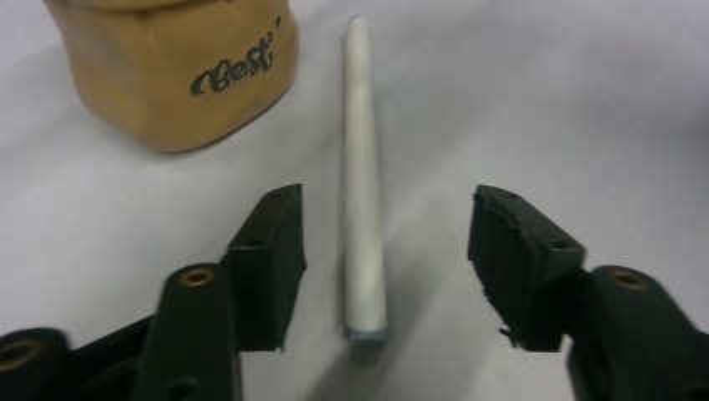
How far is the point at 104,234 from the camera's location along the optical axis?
12.4cm

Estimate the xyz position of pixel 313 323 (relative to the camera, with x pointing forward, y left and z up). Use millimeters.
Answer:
(117, 13, -40)

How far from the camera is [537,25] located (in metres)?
0.198

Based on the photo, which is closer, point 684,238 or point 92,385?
point 92,385

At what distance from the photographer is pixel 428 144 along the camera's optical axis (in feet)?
0.506

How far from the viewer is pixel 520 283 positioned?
2.91 inches

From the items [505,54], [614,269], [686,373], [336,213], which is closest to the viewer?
[686,373]

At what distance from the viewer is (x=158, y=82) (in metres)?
0.109

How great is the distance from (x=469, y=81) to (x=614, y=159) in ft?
0.241

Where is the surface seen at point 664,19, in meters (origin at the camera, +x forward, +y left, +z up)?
(0.210, -0.182, 0.106)

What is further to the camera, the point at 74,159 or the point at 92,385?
the point at 74,159

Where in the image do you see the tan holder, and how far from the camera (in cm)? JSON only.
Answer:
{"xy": [176, 67], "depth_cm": 10.7}

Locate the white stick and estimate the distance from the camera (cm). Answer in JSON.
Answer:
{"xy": [363, 179], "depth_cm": 13.1}

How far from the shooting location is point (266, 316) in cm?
7.2

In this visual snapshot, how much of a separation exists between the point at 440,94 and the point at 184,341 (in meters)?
0.150

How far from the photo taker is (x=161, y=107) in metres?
0.116

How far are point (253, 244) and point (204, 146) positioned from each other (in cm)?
8.9

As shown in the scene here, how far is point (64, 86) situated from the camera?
0.153m

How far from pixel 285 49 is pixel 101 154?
0.082 meters
